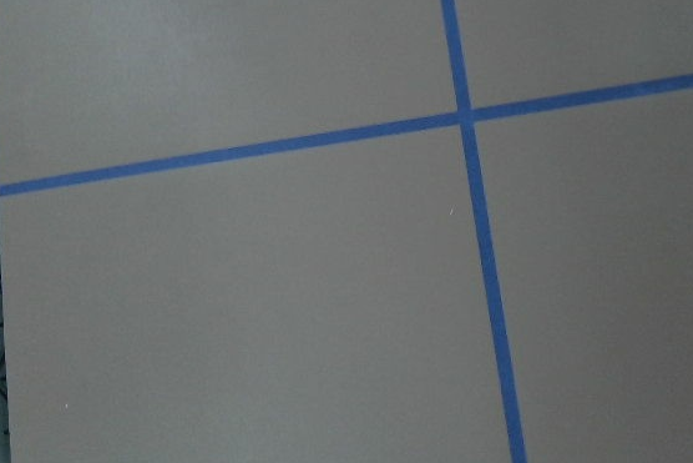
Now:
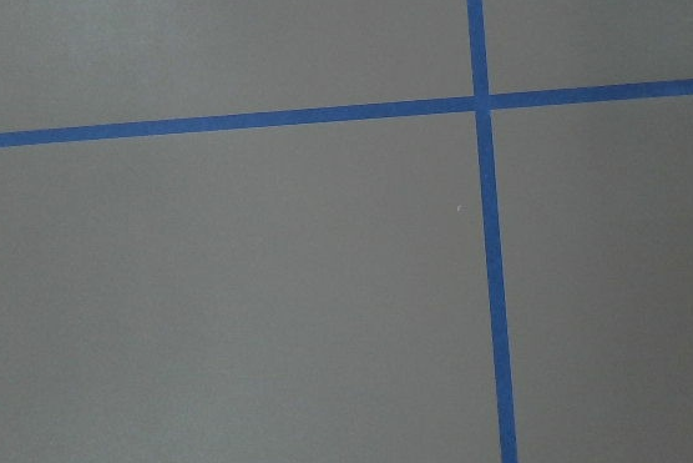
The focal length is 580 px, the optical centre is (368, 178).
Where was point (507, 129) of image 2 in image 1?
[490, 138]
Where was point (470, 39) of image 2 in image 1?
[451, 61]
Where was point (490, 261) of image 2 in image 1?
[483, 258]
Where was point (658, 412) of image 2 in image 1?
[651, 388]
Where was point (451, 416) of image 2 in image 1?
[458, 401]
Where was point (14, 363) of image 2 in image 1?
[79, 374]
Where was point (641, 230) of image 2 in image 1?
[620, 220]
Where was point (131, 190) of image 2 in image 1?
[168, 217]
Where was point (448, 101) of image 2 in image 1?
[435, 118]
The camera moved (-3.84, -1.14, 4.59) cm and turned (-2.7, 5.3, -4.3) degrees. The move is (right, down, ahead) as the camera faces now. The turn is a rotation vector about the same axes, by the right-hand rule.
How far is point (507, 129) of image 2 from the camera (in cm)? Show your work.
Match in image 1: (490, 138)
Lens distortion: small
With the camera's turn undone = (490, 138) rotated by (2.7, -5.3, 4.3) degrees = (439, 118)
Disparity in x = 439 − 507 = -68 px
Pixels from centre = 439 − 368 = 71 px
Depth = (focal length × move right − pixels from centre × move ahead) ÷ disparity = (580 × (-3.84) − 71 × 4.59) ÷ (-68) = (-2227.2 − 325.89) ÷ (-68) = -2553.09 ÷ (-68) = 37.5 cm
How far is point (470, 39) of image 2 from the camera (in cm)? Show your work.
Match in image 1: (451, 61)
Lens distortion: small
With the camera's turn undone = (451, 61) rotated by (2.7, -5.3, 4.3) degrees = (407, 38)
Disparity in x = 407 − 470 = -63 px
Pixels from centre = 407 − 368 = 39 px
Depth = (focal length × move right − pixels from centre × move ahead) ÷ disparity = (580 × (-3.84) − 39 × 4.59) ÷ (-63) = (-2227.2 − 179.01) ÷ (-63) = -2406.21 ÷ (-63) = 38.2 cm
